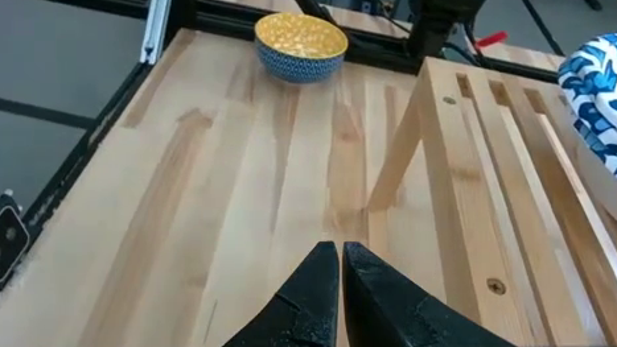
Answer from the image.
What's the distance from my viewpoint to the spot at pixel x=490, y=227? [cm]
about 20 cm

Which is the closer of the two, the spot at pixel x=328, y=331 or the shelf seen at x=509, y=206?
the spot at pixel x=328, y=331

The spot at pixel x=179, y=115 — depth? [cm]
about 49 cm

I want to know how far the spot at pixel x=328, y=331 is from the shelf seen at x=509, y=206. [cm]
about 18 cm

Is the spot at pixel x=330, y=202 nearer to the camera than the spot at pixel x=229, y=318, or the other way round?
the spot at pixel x=229, y=318

Can you estimate how far the spot at pixel x=60, y=305 is from the spot at pixel x=229, y=318? [cm]
about 12 cm

Please tell me the depth of the spot at pixel x=60, y=305 as seen from the camera. [cm]
about 31 cm

depth of the spot at pixel x=264, y=1
[cm]
about 74 cm

